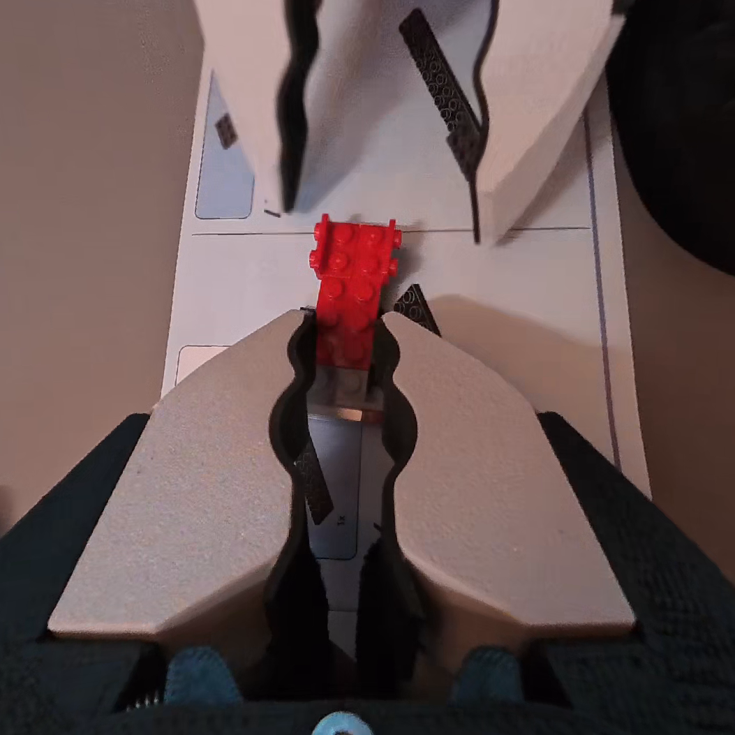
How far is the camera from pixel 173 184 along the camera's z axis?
17.1cm

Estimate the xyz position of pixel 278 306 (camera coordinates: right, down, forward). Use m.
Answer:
(-0.025, -0.018, 0.159)

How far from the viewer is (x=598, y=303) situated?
15.3cm

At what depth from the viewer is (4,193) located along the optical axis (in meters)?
0.175

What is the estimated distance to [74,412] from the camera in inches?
6.11

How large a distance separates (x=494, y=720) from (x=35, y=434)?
5.78 inches

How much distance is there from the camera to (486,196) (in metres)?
0.132

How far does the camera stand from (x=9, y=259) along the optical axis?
0.169 metres

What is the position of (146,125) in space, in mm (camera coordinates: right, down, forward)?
(-71, -78, 178)

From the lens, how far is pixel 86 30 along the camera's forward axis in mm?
189

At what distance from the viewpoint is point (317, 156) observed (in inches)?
6.68

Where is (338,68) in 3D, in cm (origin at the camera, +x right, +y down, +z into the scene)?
(-0.9, -9.5, 17.7)

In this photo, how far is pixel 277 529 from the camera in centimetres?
7.4
